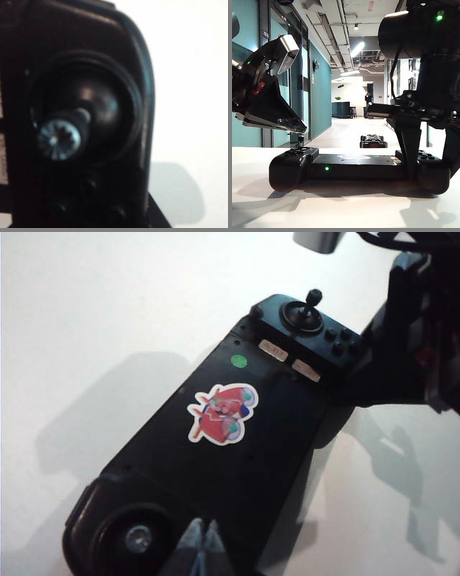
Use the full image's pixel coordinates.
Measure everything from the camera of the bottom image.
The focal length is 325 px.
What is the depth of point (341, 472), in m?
0.22
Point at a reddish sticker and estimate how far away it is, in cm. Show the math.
Position in the image: (222, 412)
Endpoints: (193, 415), (253, 414)
Size in the image = sqrt((253 - 193)^2 + (415 - 414)^2) = 60 px
Actual size ≈ 3.3 cm
Depth = focal length * actual size / size in the image = 325 * 3.3 / 60 = 17.9 cm
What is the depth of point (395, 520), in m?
0.21
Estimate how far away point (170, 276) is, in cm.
25.6
